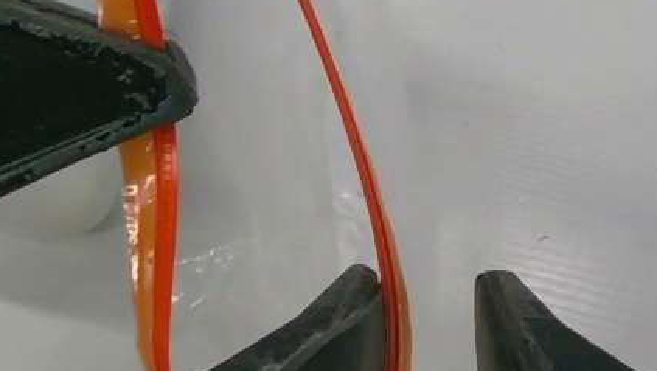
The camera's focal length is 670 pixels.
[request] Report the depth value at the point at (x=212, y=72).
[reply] About 44.8 centimetres
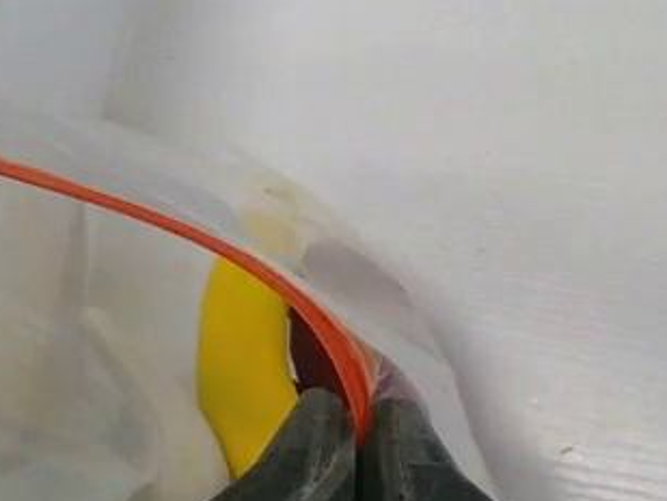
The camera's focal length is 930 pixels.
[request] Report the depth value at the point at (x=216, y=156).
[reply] About 48.4 centimetres
